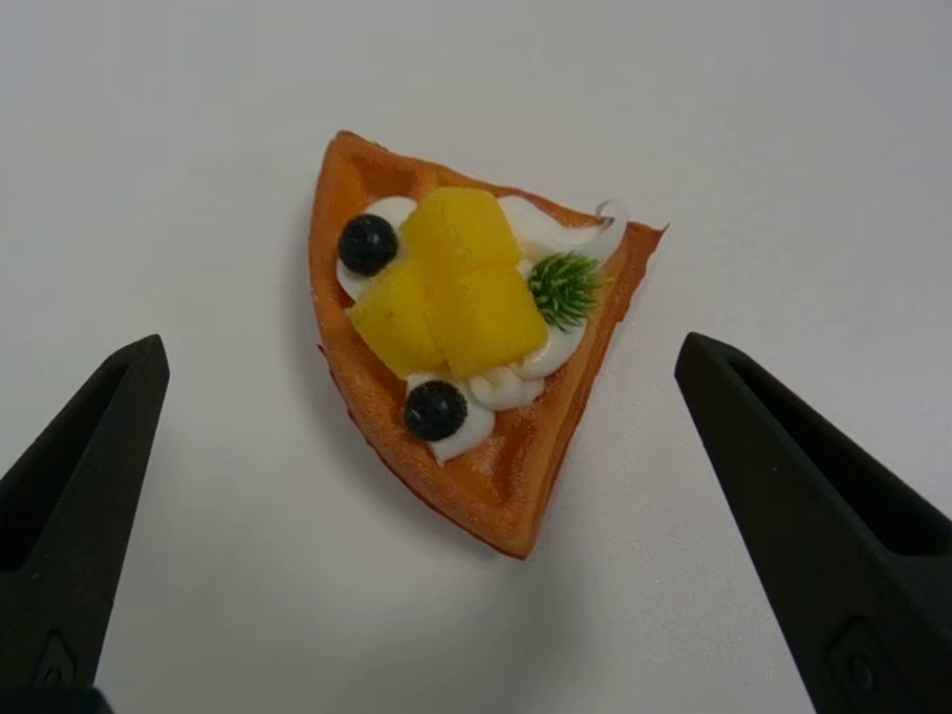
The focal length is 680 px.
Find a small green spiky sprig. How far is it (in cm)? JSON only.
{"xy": [565, 288], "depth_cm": 14.6}
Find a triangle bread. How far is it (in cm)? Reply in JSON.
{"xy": [470, 336], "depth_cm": 13.9}
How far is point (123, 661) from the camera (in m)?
0.189
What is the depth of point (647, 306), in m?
0.179
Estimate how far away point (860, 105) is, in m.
0.178
